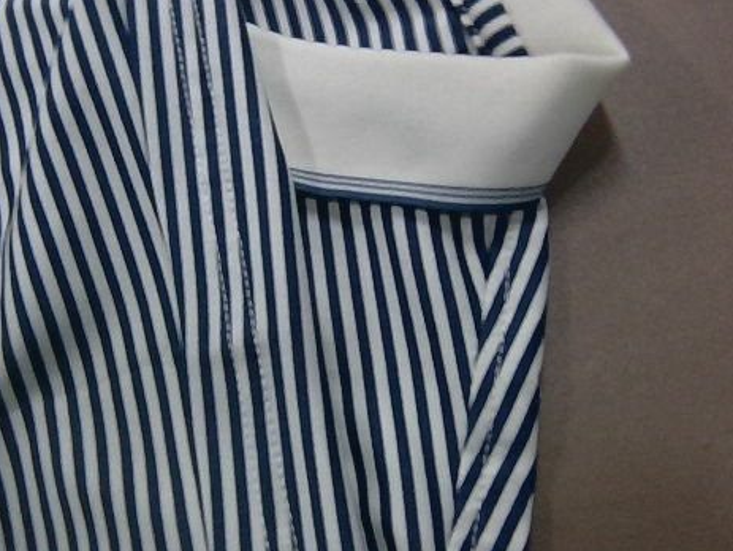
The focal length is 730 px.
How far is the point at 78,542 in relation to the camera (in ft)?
0.770

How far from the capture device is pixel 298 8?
0.787ft

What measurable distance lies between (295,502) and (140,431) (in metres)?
0.059

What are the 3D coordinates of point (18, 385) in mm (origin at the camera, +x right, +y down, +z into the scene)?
(-119, 38, 242)

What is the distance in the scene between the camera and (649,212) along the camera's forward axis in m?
0.223

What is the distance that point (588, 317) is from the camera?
0.731ft

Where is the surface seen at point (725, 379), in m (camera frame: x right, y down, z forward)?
(0.102, 0.030, 0.216)

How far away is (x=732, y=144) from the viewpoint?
8.68 inches

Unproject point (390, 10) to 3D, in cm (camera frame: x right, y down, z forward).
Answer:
(0.7, -8.4, 23.5)

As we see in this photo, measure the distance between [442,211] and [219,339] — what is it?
81mm

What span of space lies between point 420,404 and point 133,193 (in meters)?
0.117

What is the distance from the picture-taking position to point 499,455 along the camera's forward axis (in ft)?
0.717

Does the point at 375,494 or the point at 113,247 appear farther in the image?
the point at 113,247

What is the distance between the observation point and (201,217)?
0.235 m

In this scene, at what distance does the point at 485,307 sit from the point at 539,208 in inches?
1.35

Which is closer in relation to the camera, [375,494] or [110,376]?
[375,494]

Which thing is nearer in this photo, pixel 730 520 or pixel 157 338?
pixel 730 520

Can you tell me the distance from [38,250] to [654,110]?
0.653ft

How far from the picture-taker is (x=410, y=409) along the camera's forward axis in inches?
8.89

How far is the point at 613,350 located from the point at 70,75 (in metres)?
0.196

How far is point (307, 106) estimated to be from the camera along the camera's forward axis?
0.232 m
